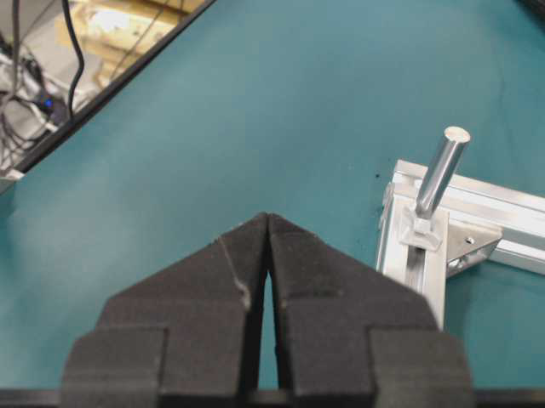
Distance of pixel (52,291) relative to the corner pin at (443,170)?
18.8 cm

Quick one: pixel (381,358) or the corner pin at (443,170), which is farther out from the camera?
the corner pin at (443,170)

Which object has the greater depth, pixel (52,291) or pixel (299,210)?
pixel (299,210)

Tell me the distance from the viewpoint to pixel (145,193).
30.2 cm

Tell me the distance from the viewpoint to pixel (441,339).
7.7 cm

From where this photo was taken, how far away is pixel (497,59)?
43.8 cm

